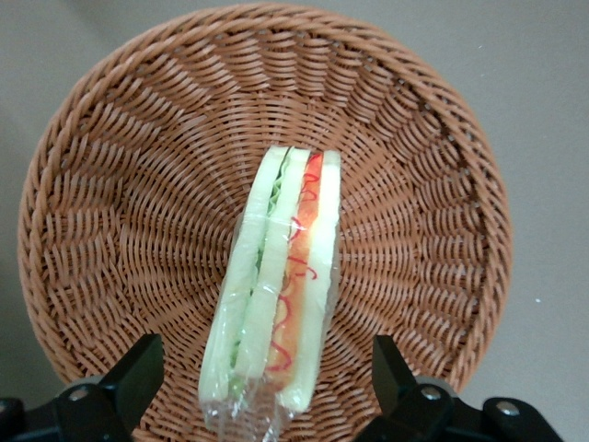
* **TCP advance needed to reach the round reddish-brown wicker basket near (84,239):** 3.1 inches.
* **the round reddish-brown wicker basket near (84,239) left or right of hand:** Left.
* **move to the triangular white-bread sandwich near (277,304) in tool frame:** 0.1 inches right / 0.7 inches up / 0.0 inches forward.
